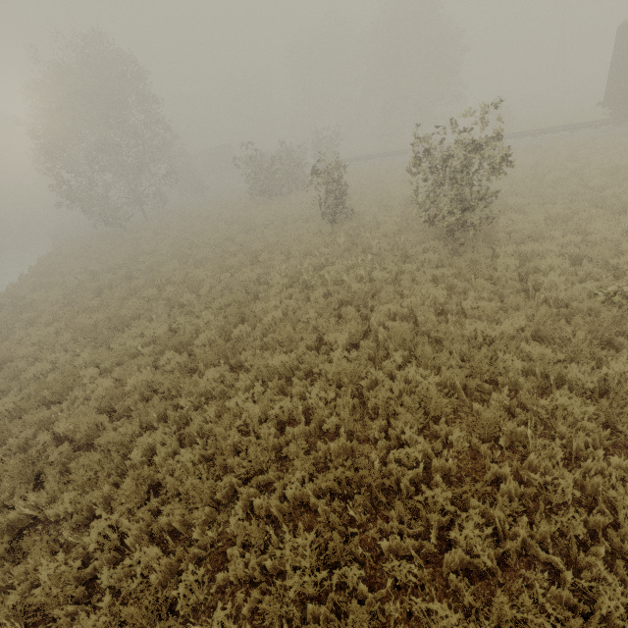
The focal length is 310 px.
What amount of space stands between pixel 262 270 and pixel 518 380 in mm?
9327

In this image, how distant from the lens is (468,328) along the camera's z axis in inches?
258

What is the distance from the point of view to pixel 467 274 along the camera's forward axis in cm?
883

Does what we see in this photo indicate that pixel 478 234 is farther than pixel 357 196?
No

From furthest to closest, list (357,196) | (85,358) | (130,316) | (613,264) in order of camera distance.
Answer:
(357,196) > (130,316) > (85,358) > (613,264)

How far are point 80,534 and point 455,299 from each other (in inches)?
350

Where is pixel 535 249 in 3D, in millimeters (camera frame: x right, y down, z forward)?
(6127, -1780, 8695)

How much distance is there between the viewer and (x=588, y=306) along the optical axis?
621 cm

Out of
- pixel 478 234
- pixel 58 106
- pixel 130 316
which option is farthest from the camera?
pixel 58 106

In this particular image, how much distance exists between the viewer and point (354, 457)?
525cm

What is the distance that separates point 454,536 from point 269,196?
2675 cm

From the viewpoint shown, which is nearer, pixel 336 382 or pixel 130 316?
pixel 336 382

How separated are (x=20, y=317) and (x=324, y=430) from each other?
1689 cm

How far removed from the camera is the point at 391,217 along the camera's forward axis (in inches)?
592

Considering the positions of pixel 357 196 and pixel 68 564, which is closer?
pixel 68 564

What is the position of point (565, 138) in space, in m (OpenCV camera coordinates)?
(15.46, -10.76, 19.28)

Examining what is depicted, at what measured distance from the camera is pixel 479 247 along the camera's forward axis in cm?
971

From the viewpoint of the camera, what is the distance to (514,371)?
217 inches

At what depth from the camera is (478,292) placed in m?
8.08

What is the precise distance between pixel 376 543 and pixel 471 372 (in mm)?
3361

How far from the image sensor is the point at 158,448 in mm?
5906

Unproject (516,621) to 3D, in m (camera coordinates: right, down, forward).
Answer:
(2.11, 3.20, 3.27)
